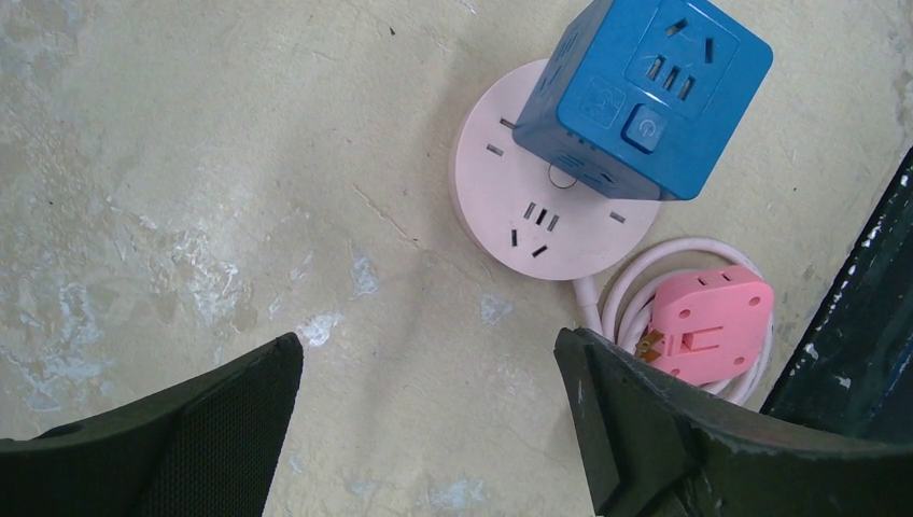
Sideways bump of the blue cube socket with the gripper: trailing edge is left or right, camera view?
left
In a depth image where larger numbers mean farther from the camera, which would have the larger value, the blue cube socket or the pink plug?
the pink plug
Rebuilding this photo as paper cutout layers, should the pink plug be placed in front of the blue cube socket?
no
